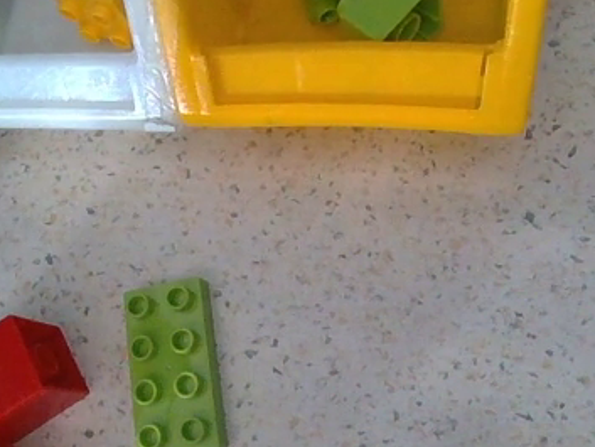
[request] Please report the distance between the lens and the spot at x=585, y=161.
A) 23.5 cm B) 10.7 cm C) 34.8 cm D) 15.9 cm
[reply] A
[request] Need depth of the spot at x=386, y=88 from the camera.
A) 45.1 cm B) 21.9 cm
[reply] B
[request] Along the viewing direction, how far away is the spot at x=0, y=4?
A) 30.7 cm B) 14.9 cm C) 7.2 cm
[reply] A
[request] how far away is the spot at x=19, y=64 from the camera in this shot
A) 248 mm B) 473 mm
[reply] A
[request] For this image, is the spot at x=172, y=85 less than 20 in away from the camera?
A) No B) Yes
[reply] B
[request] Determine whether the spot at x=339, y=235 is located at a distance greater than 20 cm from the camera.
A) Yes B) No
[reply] A
